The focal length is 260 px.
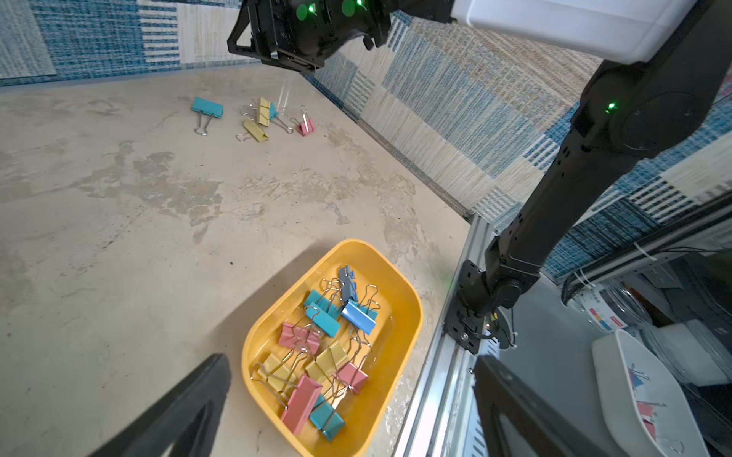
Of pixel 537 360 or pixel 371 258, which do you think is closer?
pixel 371 258

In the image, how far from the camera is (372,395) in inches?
11.96

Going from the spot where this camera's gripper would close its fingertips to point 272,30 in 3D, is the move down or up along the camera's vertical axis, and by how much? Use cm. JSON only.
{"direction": "up", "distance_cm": 24.7}

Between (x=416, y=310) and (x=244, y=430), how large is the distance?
0.824 feet

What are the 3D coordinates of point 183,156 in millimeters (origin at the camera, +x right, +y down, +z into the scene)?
(-284, -101, 428)

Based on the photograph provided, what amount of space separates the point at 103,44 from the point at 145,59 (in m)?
0.072

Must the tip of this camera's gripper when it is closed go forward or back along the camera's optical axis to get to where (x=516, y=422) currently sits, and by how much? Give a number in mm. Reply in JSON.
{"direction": "back", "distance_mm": 21}

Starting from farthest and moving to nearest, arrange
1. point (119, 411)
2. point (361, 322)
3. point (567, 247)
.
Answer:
point (567, 247) → point (361, 322) → point (119, 411)

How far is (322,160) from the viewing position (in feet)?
1.920

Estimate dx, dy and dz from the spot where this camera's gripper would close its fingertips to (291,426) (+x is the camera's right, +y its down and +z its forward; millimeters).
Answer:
(-66, 152, 174)

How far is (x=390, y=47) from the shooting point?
66.1cm

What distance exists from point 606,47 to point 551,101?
0.359 m

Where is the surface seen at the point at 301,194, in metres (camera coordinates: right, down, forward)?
(-0.101, -0.048, 0.496)

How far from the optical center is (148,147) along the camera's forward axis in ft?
1.341

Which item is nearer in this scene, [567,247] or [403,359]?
[403,359]

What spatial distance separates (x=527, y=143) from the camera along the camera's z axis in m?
0.596

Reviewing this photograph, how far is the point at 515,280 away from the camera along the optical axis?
0.422m

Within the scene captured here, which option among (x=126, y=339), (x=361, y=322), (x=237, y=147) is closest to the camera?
(x=126, y=339)

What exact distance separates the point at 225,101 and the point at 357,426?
1.965 feet

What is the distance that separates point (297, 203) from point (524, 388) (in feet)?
1.447

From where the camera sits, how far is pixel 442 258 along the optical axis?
0.573m

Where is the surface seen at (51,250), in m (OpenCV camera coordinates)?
(-0.336, 0.030, 0.284)

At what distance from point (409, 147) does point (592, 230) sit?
1.597 ft

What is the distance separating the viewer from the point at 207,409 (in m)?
0.081

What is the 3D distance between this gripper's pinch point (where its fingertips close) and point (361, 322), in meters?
0.279

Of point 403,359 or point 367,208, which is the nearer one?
point 403,359

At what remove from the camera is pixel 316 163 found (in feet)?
1.869
